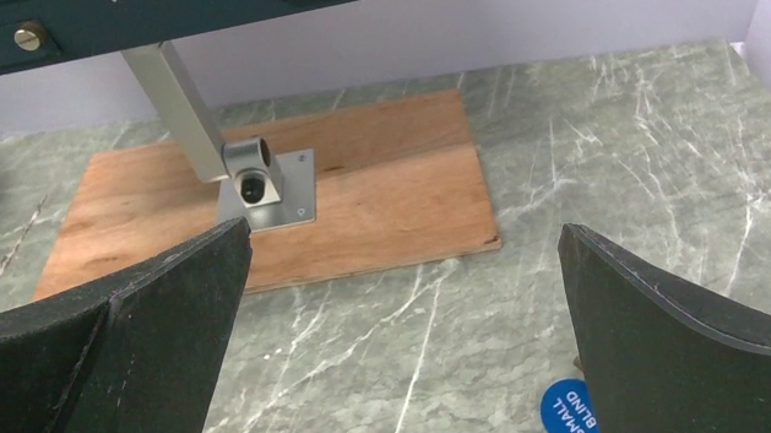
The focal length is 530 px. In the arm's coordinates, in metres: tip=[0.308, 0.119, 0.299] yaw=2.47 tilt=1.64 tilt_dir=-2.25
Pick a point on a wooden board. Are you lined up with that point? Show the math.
Wooden board: at (403, 206)
Where the gripper would land, going straight down: below the picture
Error right in the picture ≈ -0.056 m
Error up in the picture ≈ 0.241 m
Picture right, in the arm's axes = (cos(yaw), sin(yaw)) = (cos(2.47), sin(2.47)) = (-0.783, 0.622)
Picture up, in the arm's axes = (-sin(yaw), cos(yaw)) = (-0.622, -0.783)
Move = error right × picture right + error up × picture up = -0.056 × (-0.783, 0.622) + 0.241 × (-0.622, -0.783) = (-0.106, -0.224) m
Goal = tip + move = (0.308, 0.119) + (-0.106, -0.224) = (0.202, -0.105) m
Length of the move = √((-0.106)² + (-0.224)²) = 0.248 m
Lined up (within 0.02 m)? 0.248 ≥ 0.02, so no
